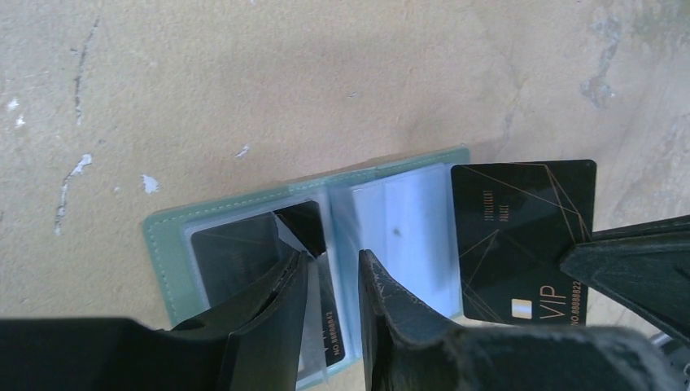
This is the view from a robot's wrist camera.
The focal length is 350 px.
camera to the point at x=304, y=351 longer than camera to the point at x=656, y=91? no
Need to know the nearer one: the point at x=489, y=46 or the point at x=664, y=302. the point at x=664, y=302
What's the straight distance from the point at x=552, y=210 over to the point at x=489, y=46? 0.098 m
Depth order question: does the point at x=502, y=282 come after the point at x=552, y=210 going away from the camera? yes
Along the viewing direction, how far away is the point at x=473, y=302? 0.179 m
